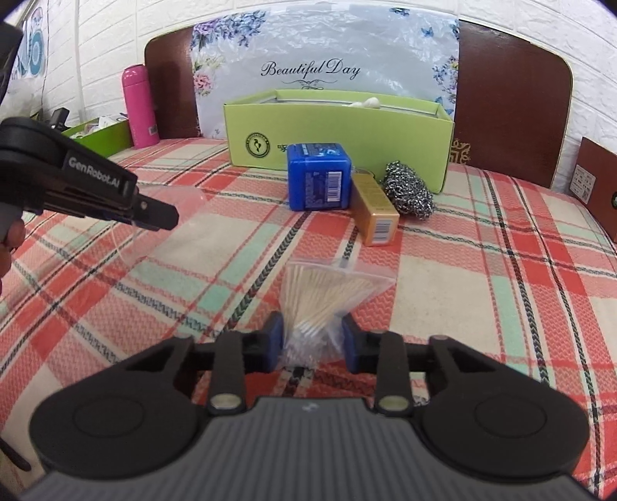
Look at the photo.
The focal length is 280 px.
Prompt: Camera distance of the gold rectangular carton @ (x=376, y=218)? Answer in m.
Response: ~0.221 m

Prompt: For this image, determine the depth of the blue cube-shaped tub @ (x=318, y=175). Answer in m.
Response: ~0.257 m

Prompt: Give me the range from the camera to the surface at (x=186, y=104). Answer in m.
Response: ~0.522 m

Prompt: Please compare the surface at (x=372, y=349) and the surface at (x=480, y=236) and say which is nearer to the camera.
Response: the surface at (x=372, y=349)

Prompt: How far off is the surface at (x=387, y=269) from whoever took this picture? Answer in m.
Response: ~0.214 m

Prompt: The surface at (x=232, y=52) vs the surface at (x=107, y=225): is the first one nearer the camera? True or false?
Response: false

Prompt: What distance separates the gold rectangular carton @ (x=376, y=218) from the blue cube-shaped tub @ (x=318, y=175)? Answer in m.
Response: ~0.071 m

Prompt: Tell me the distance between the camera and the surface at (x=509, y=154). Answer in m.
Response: ~0.375 m

